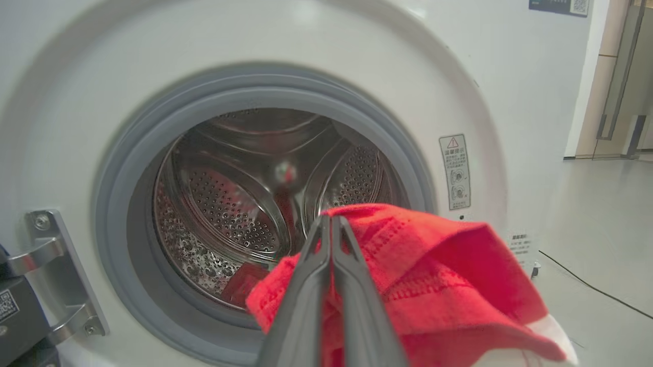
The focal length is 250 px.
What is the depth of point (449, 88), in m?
0.21
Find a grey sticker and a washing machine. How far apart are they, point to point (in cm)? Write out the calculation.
Grey sticker: at (452, 143), depth ≈ 23.2 cm
Washing machine: at (402, 129), depth ≈ 22.8 cm
Offset across the image ≈ 5.0 cm
Depth offset = 23.2 − 22.8 = 0.4 cm
Total distance = √(offset across the image² + depth offset²) = √(5.0² + 0.4²) = 5.0 cm
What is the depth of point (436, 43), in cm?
19.3
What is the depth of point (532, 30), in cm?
19.8
